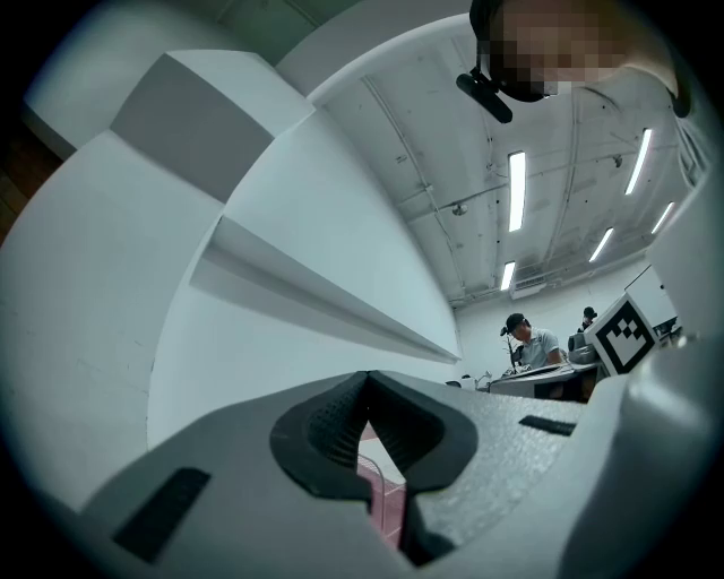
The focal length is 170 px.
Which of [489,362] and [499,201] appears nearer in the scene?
[499,201]

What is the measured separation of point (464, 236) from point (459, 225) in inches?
12.94

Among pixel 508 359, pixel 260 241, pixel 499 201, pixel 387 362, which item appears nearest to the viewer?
pixel 260 241

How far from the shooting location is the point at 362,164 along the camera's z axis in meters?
1.485

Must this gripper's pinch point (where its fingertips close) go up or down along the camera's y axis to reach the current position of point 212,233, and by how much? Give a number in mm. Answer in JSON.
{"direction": "up", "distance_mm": 200}

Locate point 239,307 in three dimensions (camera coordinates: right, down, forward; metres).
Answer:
(-0.392, 0.060, 0.471)

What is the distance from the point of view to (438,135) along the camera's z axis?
1.459 meters

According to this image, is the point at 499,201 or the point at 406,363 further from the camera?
the point at 499,201

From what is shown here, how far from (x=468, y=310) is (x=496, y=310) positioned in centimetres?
85.0

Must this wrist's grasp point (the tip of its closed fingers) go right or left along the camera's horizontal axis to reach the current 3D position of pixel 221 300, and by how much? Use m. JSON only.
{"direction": "left", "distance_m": 0.435}

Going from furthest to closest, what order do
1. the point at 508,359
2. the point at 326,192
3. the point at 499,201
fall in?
the point at 508,359
the point at 499,201
the point at 326,192

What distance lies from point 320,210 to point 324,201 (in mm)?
78

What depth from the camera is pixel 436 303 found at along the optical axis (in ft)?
8.421

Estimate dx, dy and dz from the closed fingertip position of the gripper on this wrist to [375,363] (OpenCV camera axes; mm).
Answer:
(65, 422, 909)

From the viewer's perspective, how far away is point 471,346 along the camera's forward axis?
4518 millimetres

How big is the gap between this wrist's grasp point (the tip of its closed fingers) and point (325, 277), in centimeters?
53.6

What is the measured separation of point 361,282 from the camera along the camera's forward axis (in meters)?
0.832

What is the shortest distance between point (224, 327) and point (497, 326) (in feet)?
19.637

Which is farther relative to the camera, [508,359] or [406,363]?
[508,359]

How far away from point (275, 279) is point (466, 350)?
5581mm

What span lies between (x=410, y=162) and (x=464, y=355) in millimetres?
5175

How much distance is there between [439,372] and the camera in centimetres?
243.5

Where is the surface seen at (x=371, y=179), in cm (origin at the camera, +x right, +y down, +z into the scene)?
(8.5, -111.6, 157.8)

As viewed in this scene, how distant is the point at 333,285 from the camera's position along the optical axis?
0.662m

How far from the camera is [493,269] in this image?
11.835 feet

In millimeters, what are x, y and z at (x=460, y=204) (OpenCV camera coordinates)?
(1260, -1085, 1904)

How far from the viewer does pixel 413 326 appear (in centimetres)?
133.4
